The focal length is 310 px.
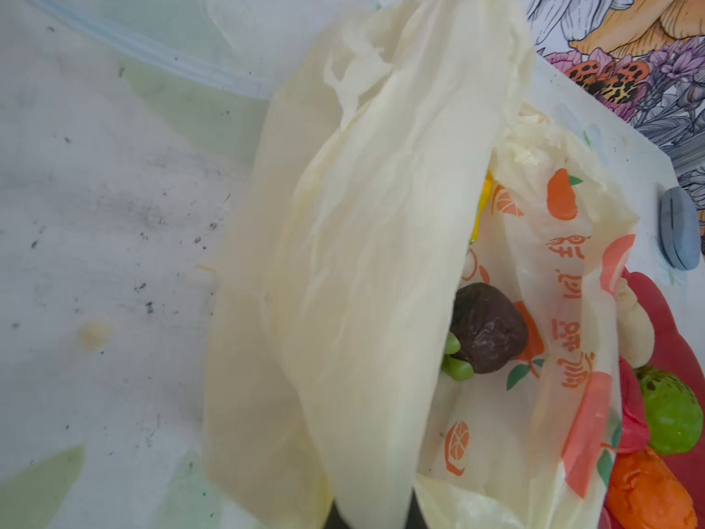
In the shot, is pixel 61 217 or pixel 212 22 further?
pixel 212 22

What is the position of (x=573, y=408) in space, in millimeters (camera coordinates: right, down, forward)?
(120, 73, 163)

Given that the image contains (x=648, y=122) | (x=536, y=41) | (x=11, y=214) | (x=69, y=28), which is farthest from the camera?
(x=648, y=122)

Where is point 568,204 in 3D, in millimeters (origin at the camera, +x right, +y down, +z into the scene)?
(172, -45, 236)

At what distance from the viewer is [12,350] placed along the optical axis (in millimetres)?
149

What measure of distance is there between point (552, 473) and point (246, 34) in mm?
334

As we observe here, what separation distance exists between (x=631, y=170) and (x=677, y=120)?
204 mm

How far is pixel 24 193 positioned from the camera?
0.166 metres

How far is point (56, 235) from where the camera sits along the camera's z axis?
166 mm

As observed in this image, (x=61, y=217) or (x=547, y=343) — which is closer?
(x=61, y=217)

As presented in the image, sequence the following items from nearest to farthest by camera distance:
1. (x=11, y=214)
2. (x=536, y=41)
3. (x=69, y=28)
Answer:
(x=11, y=214) < (x=69, y=28) < (x=536, y=41)

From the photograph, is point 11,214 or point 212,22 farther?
point 212,22

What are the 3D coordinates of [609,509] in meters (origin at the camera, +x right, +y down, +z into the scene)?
(0.198, 0.176, 0.230)

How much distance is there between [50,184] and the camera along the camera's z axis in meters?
0.171

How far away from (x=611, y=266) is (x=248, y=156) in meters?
0.254

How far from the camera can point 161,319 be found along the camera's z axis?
17.3 cm

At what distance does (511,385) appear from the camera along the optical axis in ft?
0.652

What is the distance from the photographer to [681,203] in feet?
1.565

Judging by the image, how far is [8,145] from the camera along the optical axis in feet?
0.553

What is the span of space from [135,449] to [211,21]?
0.261 m

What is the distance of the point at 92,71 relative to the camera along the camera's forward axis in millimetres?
194

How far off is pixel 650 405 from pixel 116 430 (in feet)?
1.231

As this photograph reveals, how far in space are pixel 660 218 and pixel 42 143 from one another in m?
0.762
